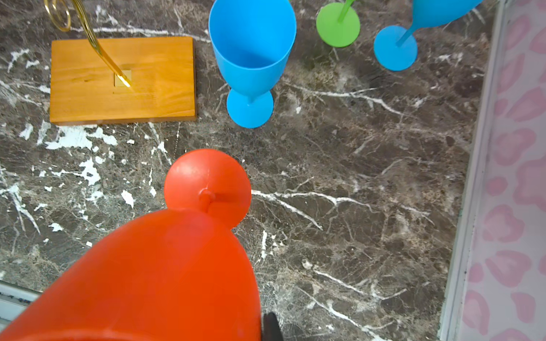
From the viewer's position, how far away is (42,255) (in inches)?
13.08

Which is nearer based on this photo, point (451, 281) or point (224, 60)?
point (224, 60)

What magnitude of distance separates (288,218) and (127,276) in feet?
1.083

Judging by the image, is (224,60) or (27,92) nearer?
(224,60)

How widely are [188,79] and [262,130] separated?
0.133 m

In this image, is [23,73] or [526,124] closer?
[23,73]

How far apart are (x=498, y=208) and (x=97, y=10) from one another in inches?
29.04

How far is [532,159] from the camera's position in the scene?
0.415 metres

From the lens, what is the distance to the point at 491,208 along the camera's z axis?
45.0 centimetres

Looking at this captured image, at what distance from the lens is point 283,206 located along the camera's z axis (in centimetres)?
38.1

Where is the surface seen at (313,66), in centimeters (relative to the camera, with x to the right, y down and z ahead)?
(6.6, -15.9, 42.3)

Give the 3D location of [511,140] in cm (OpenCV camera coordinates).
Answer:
(41.3, -4.7, 45.5)

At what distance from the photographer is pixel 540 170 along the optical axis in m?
0.398

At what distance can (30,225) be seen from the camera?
0.337 metres

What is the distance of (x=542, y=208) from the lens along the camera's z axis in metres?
0.379

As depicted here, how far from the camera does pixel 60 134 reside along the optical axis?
0.362 m

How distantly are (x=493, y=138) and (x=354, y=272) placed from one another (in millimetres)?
369

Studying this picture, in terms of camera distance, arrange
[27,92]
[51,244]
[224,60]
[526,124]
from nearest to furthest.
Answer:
[224,60]
[51,244]
[27,92]
[526,124]

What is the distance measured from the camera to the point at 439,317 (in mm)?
381

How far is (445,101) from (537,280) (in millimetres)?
277

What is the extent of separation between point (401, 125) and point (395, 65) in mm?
96

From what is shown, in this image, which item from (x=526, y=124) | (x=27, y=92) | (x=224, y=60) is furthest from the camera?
(x=526, y=124)

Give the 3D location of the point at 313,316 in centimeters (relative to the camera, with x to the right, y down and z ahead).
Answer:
(6.1, 20.7, 36.0)
